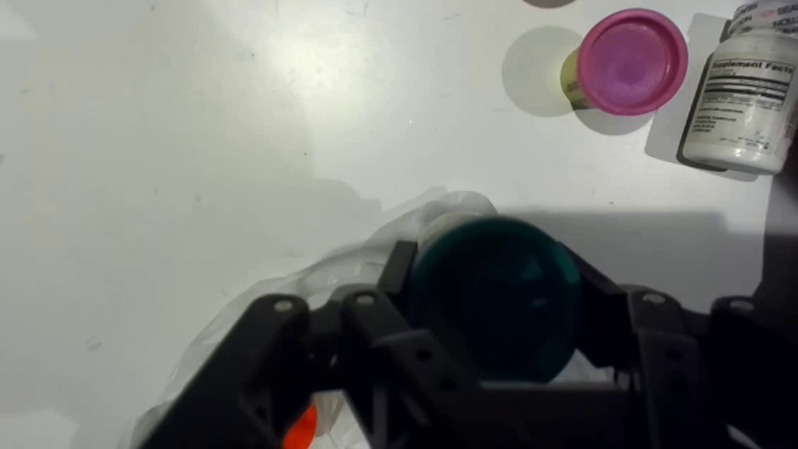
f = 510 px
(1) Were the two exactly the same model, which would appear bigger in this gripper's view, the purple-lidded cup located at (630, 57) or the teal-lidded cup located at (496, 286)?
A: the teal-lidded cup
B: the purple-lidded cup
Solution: A
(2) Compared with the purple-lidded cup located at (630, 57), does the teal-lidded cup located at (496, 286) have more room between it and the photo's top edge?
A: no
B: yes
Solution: B
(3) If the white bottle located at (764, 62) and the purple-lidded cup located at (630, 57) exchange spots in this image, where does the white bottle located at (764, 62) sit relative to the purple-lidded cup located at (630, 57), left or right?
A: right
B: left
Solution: B
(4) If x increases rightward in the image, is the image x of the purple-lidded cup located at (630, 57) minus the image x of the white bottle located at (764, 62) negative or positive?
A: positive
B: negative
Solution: B
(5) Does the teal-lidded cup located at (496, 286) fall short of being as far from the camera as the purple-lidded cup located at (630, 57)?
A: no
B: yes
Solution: B
